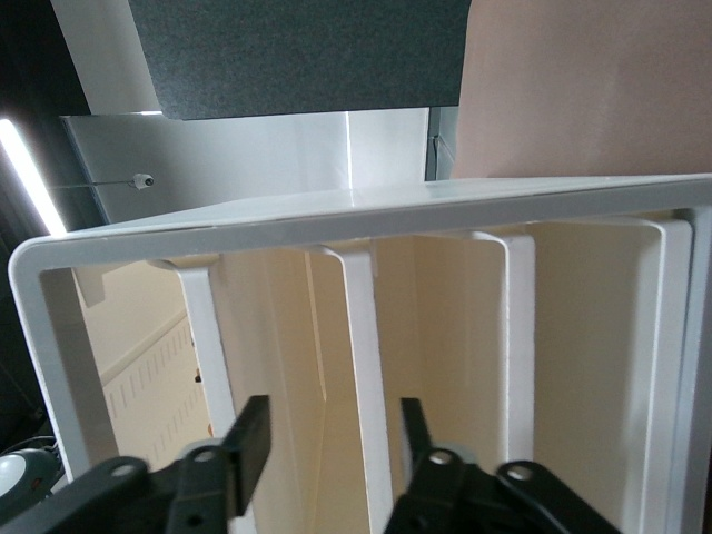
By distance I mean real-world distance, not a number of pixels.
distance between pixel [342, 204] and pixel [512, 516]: 13.3 cm
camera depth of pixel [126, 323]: 22.6 cm
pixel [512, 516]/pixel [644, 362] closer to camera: pixel [512, 516]
